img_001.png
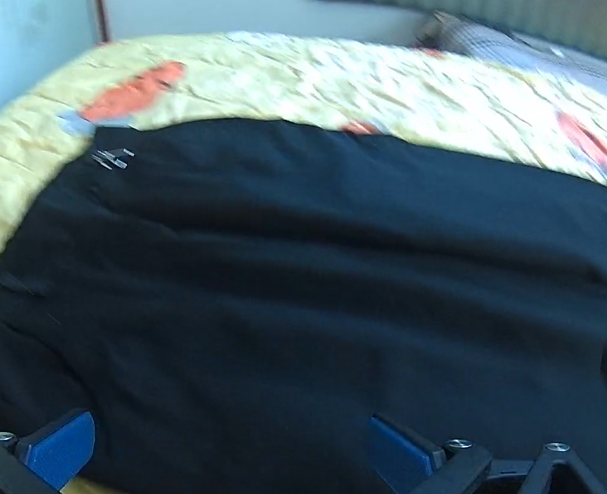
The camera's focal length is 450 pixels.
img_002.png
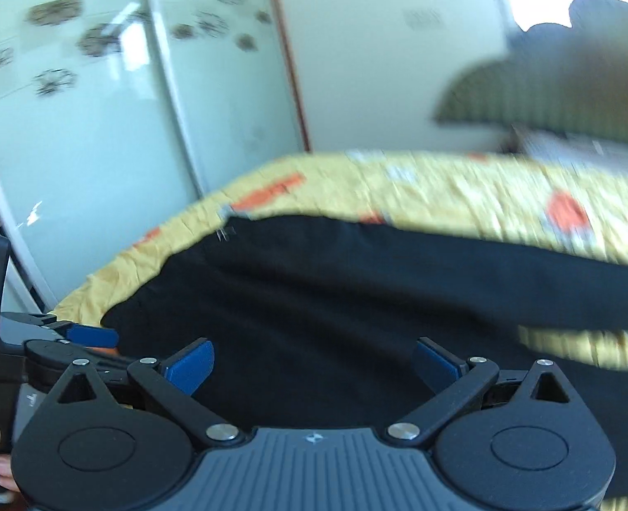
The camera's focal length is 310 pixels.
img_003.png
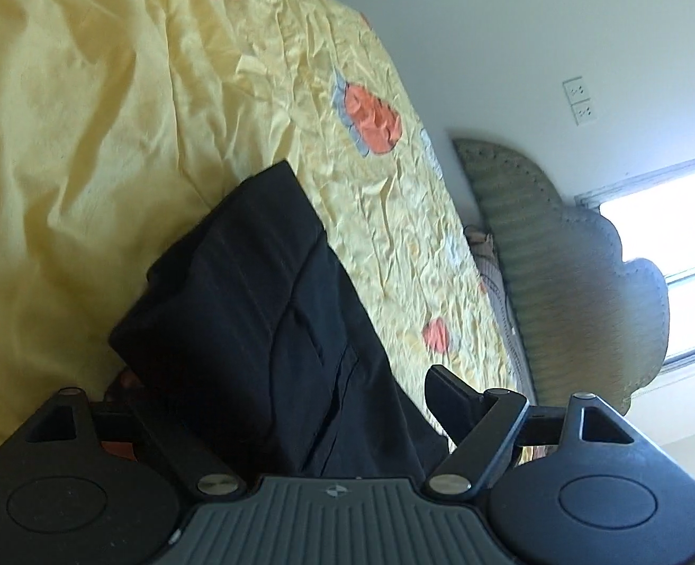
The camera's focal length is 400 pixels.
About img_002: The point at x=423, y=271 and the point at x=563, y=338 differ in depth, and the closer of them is the point at x=563, y=338.
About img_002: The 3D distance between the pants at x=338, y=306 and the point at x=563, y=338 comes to 22 cm.
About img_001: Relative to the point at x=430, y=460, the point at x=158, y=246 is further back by 17 cm.
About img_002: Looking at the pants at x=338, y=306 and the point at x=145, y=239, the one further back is the point at x=145, y=239.
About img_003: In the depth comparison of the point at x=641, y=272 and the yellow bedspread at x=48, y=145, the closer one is the yellow bedspread at x=48, y=145.
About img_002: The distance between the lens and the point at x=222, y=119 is 118 cm.
